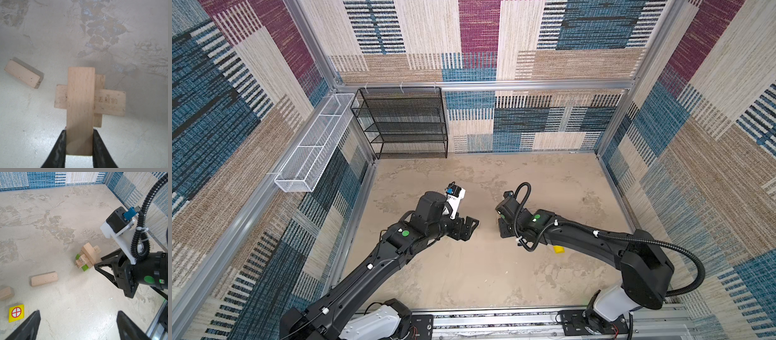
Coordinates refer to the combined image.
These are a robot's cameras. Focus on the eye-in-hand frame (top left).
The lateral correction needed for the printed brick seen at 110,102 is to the right.
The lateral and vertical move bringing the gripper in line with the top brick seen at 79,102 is 1 mm right and 35 mm up.
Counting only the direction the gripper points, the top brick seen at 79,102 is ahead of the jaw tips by 7 mm.
